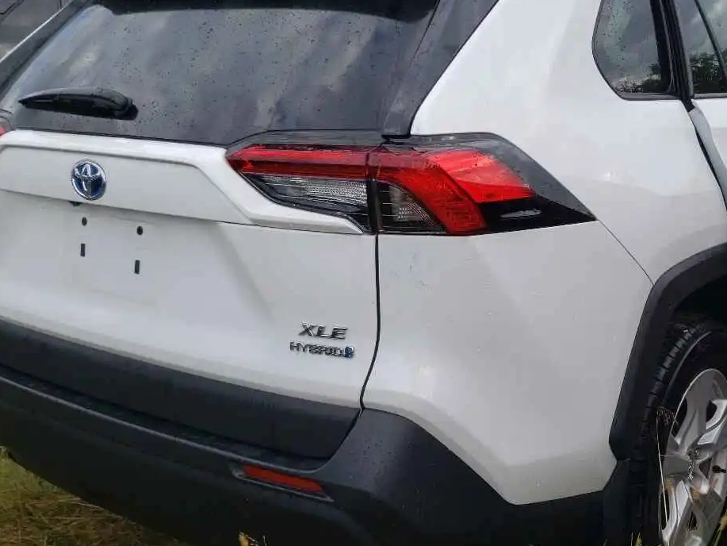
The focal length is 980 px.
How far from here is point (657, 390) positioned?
2218 mm

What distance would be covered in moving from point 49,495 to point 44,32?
4.59 feet

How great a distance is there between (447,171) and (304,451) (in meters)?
0.60

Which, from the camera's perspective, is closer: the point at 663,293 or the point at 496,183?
the point at 496,183

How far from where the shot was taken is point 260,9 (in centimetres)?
215

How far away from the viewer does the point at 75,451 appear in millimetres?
2255

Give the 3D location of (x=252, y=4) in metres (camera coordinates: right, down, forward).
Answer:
(-0.24, -0.59, 2.18)

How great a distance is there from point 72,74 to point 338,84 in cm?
85

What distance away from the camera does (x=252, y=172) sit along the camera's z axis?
191 cm

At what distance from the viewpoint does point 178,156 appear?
1999 millimetres

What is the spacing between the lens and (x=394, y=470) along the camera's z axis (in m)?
1.81

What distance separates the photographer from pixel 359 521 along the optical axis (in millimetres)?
1845

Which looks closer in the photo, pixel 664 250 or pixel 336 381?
pixel 336 381

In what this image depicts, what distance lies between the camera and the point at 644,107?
225 cm

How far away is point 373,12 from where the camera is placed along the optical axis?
198 cm

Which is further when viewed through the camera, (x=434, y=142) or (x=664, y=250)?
(x=664, y=250)

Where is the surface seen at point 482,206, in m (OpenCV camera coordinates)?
(0.22, -0.12, 1.80)

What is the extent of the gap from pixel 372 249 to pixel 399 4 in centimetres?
53

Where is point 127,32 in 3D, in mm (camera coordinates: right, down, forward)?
(-563, -579, 2413)

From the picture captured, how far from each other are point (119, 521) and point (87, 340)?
0.97 meters

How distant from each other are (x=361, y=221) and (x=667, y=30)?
119cm
